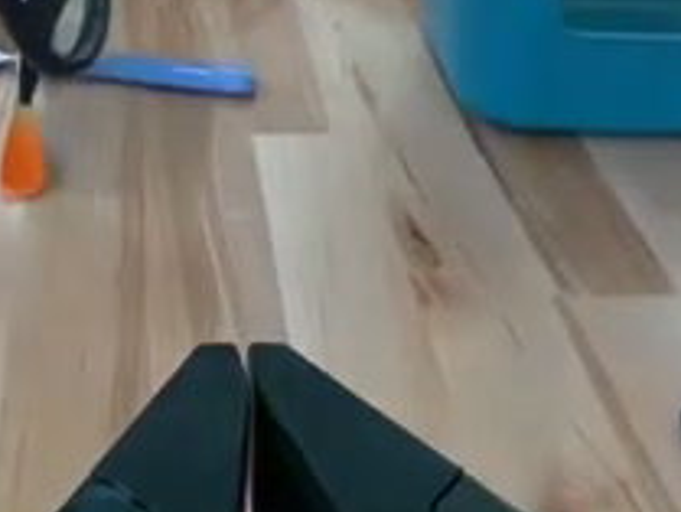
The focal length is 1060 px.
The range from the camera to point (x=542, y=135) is 0.447m.
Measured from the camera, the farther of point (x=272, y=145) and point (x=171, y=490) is point (x=272, y=145).
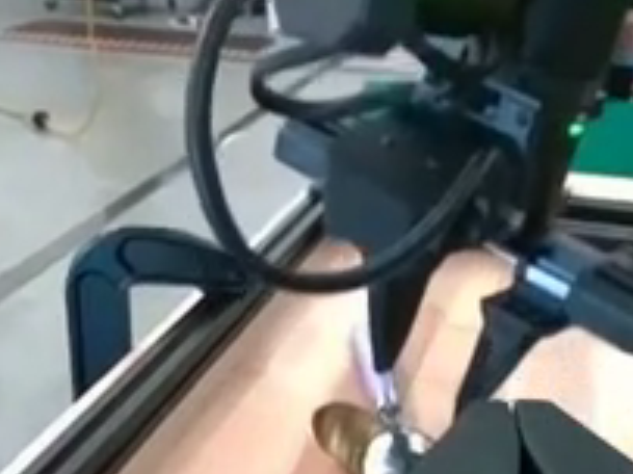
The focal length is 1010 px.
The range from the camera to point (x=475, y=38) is 0.344m.
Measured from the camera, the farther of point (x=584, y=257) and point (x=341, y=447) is point (x=341, y=447).
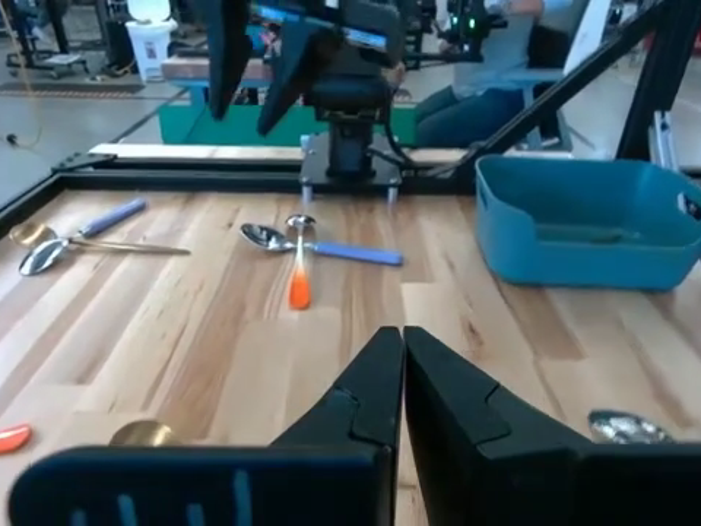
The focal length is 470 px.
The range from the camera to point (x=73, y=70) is 5.212m.
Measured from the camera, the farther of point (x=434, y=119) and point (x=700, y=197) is point (x=434, y=119).
